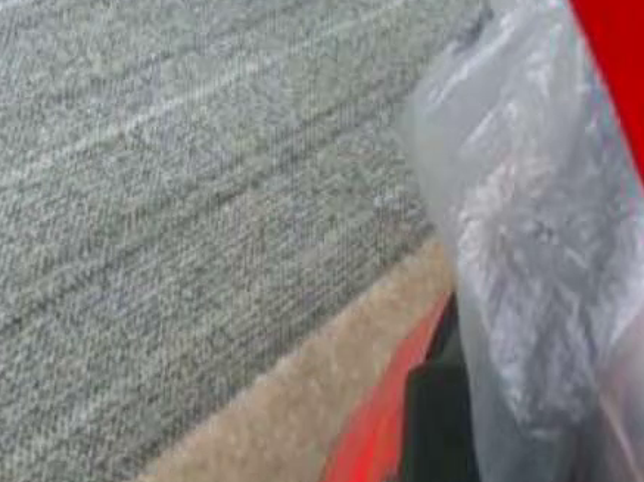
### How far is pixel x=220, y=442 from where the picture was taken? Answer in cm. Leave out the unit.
42.5

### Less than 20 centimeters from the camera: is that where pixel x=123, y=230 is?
No

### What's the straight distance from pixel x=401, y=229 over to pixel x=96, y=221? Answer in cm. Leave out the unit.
21.2

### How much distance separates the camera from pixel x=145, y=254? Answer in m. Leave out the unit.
0.486

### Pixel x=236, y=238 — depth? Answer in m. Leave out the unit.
0.509

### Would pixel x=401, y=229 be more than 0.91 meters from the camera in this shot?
No

